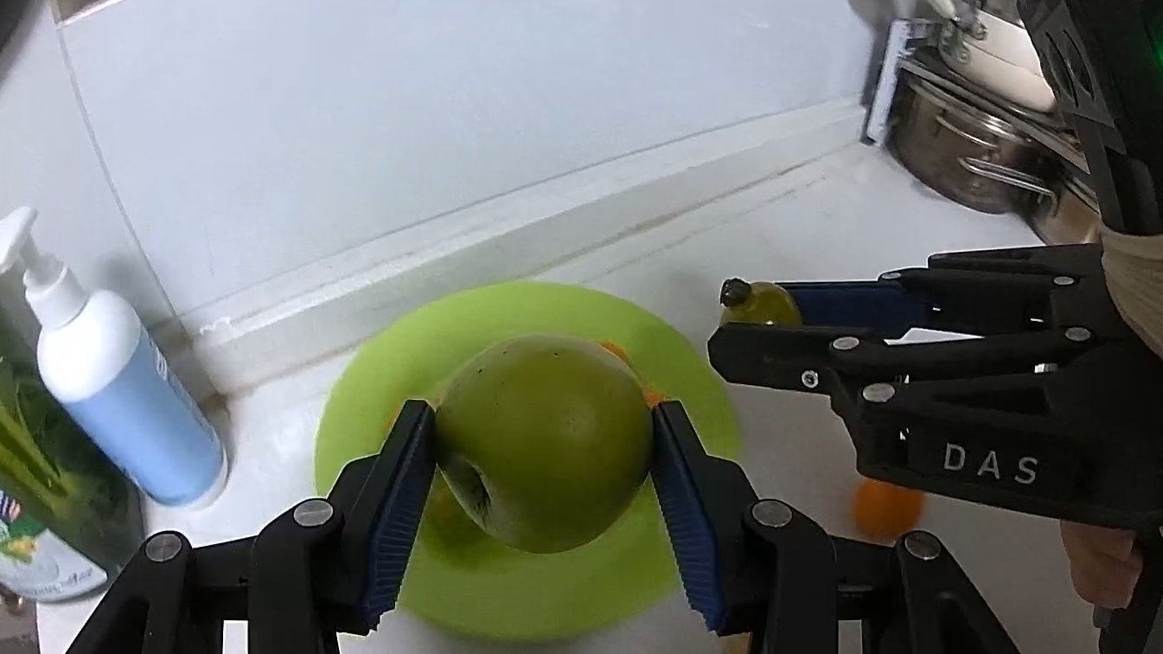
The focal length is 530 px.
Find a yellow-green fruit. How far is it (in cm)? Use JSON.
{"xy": [545, 425], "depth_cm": 9.7}
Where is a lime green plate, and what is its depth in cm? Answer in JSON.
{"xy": [496, 589], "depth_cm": 20.6}
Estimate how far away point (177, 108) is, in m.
0.210
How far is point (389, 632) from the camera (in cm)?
19.8
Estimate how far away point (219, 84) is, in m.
0.217
